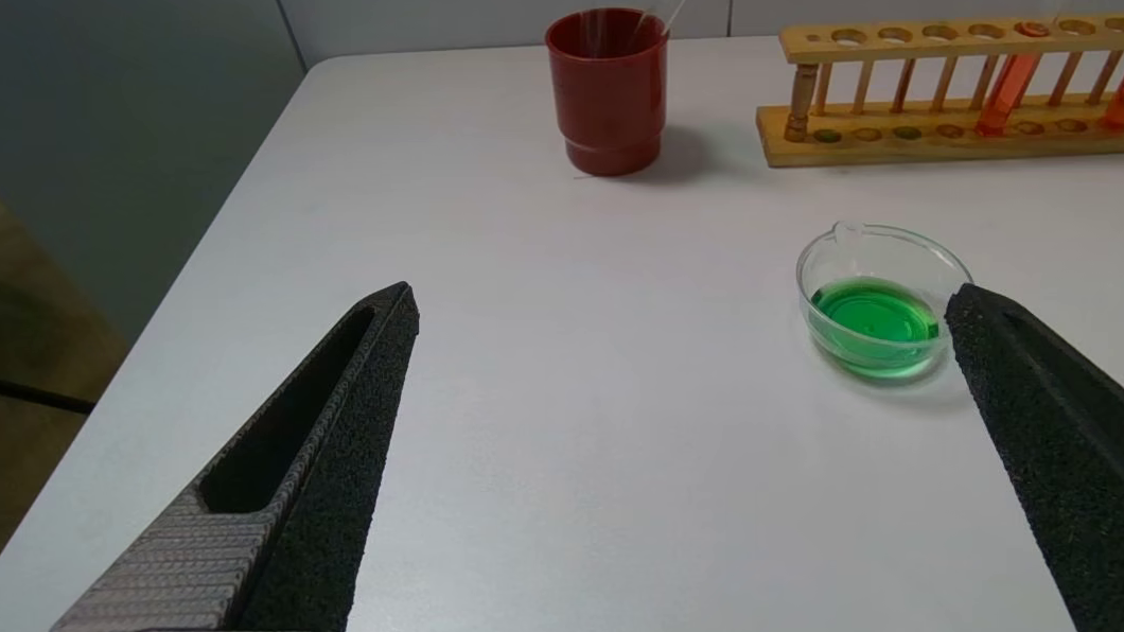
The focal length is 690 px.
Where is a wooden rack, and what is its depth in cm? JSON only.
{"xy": [819, 133], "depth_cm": 49.8}
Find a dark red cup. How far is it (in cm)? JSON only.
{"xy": [612, 77], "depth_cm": 43.0}
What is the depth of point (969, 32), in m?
0.439
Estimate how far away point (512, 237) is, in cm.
44.6
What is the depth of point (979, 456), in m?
0.323
